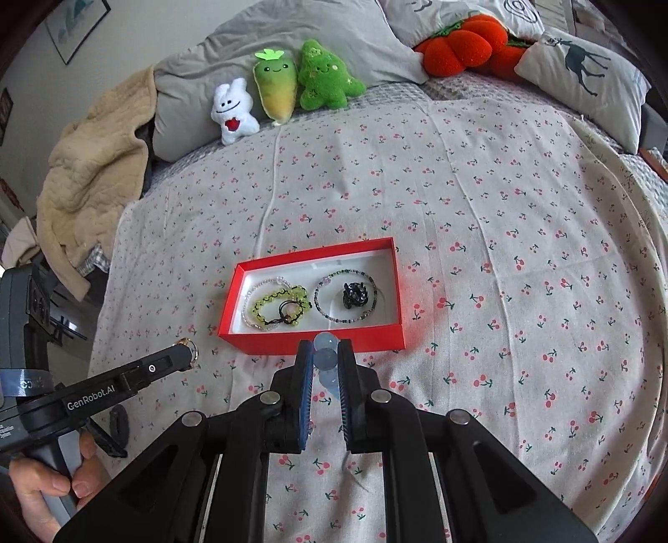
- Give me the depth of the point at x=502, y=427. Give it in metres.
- 0.160m
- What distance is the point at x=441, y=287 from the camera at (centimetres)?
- 25.1cm
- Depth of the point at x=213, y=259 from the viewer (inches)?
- 15.1in
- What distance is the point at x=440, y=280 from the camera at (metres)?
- 0.256m
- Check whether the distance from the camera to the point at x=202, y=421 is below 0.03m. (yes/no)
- No
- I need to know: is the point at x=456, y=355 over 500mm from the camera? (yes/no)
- No
